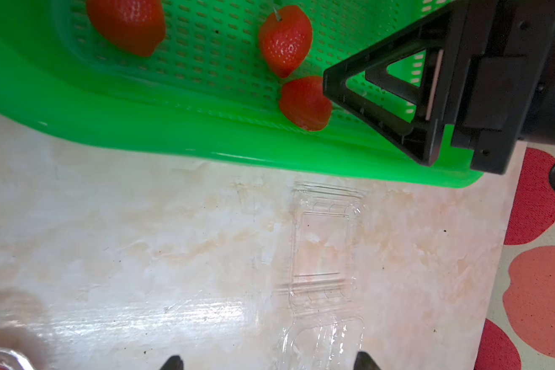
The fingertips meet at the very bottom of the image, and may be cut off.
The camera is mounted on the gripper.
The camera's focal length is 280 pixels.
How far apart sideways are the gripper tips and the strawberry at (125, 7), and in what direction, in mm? 73mm to the left
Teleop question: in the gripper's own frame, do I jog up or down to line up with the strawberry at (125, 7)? up
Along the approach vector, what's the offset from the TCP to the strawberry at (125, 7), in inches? roughly 4.5in
